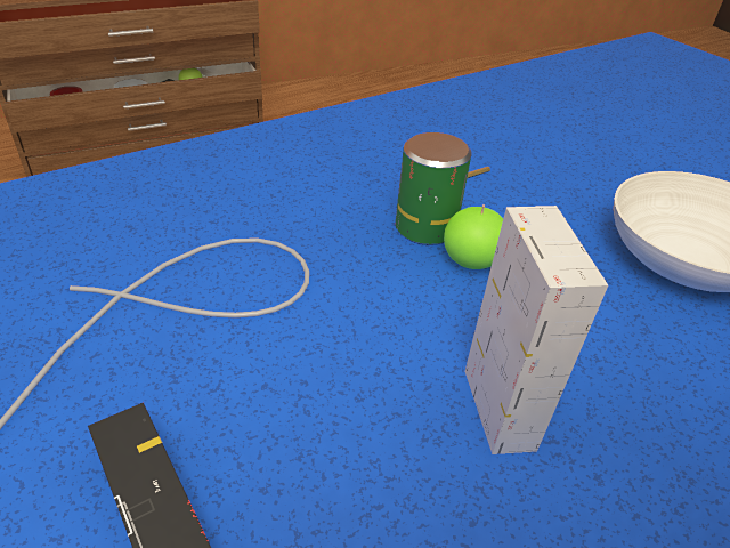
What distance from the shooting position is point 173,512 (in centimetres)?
39.8

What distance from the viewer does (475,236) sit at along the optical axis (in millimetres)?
632

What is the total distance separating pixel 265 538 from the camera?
42.9 cm

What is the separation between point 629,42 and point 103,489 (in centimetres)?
127.7

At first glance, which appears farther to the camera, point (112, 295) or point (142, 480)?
point (112, 295)

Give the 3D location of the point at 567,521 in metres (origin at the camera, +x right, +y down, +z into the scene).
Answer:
(0.151, 0.184, 0.456)

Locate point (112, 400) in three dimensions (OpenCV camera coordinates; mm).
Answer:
(-219, 109, 510)

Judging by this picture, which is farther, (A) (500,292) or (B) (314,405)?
(B) (314,405)

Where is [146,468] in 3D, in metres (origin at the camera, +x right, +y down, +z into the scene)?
(-0.155, 0.138, 0.421)

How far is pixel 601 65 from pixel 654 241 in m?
0.572

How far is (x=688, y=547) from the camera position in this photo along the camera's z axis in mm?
447

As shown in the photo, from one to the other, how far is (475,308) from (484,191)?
23.1 cm

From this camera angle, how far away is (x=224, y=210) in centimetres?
73.4

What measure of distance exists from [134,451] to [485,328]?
0.945ft

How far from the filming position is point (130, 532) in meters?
0.385

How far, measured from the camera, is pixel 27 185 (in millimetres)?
753

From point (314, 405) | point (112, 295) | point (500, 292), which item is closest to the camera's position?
point (500, 292)

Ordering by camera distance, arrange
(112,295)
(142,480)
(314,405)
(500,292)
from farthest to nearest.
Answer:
(112,295), (314,405), (500,292), (142,480)

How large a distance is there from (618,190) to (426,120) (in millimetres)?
345

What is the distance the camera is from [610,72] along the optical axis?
1.138 meters

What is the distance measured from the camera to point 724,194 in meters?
0.737

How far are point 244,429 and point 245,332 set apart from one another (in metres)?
0.112
